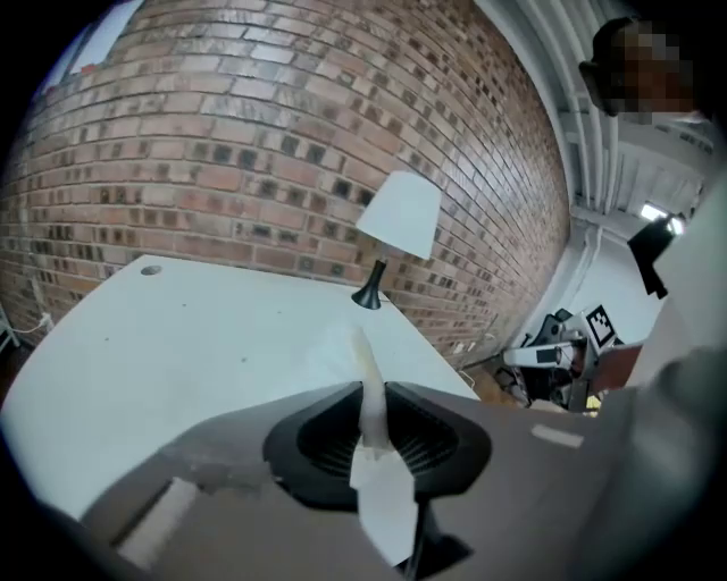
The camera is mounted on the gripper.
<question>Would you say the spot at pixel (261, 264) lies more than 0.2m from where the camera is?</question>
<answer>yep</answer>
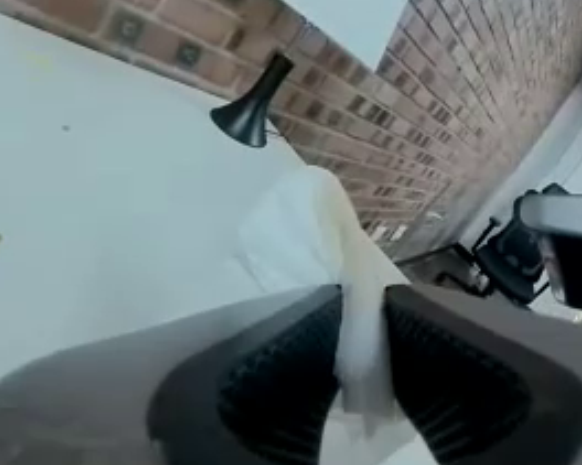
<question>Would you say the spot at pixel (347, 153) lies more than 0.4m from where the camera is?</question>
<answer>yep</answer>
